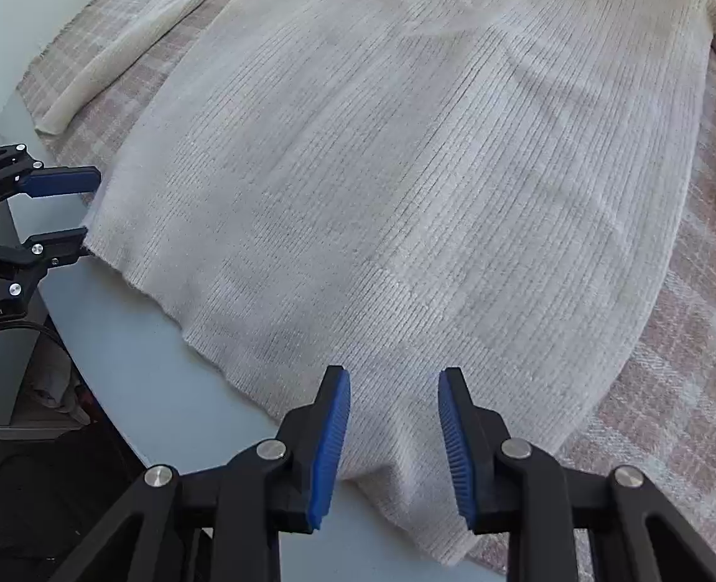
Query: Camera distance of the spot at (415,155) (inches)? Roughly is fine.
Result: 7 inches
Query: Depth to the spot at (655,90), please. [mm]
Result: 151 millimetres
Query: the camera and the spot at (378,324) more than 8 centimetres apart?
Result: Yes
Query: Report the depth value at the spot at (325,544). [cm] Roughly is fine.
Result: 13 centimetres
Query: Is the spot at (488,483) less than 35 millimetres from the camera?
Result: No
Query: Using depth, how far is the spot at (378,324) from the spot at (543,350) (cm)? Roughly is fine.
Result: 7 centimetres
